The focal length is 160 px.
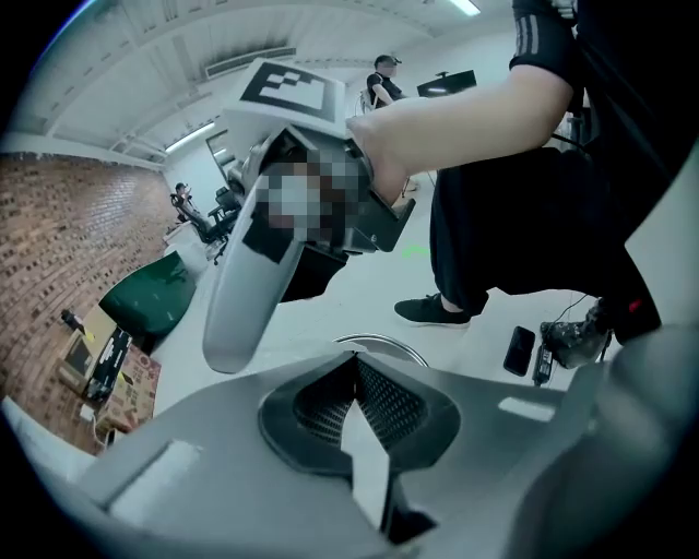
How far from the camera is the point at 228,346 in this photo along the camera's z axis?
0.082m

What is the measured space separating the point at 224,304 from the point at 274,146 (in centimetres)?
9.5

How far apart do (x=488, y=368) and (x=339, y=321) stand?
0.580 metres

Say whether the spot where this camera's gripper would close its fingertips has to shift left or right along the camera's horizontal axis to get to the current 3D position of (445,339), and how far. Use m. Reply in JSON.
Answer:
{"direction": "right", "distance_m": 0.314}

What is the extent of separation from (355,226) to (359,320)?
60.1 centimetres

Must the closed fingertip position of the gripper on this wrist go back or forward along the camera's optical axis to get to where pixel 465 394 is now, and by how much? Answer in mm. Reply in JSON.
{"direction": "back", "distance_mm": 70}

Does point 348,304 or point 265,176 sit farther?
point 348,304

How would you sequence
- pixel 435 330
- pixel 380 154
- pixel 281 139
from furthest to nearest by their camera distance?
pixel 435 330 > pixel 380 154 > pixel 281 139

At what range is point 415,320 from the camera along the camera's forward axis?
1.849ft

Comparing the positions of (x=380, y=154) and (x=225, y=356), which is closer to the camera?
(x=225, y=356)

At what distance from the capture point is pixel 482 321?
0.494 metres

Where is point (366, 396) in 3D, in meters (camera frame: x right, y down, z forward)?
(0.007, 0.062, 0.072)

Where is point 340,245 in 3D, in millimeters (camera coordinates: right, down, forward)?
(-9, -22, 124)

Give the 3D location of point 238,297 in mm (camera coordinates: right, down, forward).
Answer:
(-65, 14, 84)

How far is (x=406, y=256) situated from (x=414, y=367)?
896mm

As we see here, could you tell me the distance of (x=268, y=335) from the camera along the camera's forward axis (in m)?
0.745

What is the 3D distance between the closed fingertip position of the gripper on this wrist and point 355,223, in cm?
9.3

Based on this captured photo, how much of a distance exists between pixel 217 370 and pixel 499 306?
78.3 cm

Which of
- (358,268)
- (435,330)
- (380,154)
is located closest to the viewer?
(380,154)

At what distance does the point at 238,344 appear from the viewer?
3.36 inches

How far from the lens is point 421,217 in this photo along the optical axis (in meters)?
1.209

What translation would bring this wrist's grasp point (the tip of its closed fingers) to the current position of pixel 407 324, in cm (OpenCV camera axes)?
(20.4, 13.9, 48.2)

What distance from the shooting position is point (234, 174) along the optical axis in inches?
4.25

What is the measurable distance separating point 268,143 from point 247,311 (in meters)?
0.100

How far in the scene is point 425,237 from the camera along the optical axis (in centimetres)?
98.9

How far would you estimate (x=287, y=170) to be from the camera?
0.269 ft

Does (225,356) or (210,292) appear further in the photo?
(210,292)
